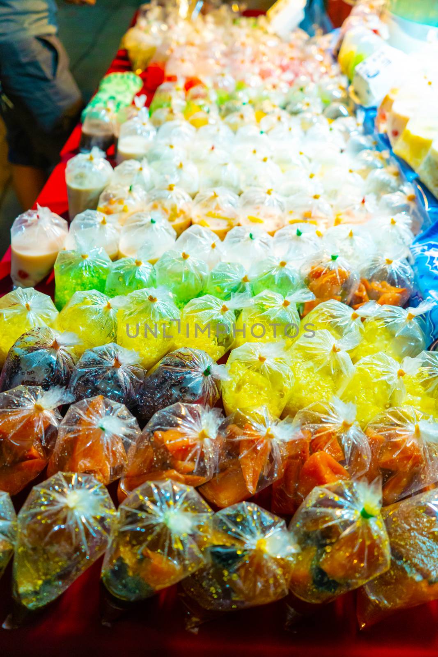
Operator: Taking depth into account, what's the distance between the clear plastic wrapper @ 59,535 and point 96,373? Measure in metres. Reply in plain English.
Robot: ~0.202 m
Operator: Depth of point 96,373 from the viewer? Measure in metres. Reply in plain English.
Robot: Close to 0.735 m.
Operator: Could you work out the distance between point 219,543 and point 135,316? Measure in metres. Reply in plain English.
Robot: About 0.317 m, straight-line.
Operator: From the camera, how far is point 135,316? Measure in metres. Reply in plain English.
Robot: Around 0.800 m.
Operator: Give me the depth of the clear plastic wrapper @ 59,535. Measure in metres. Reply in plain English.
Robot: Depth: 0.592 m.
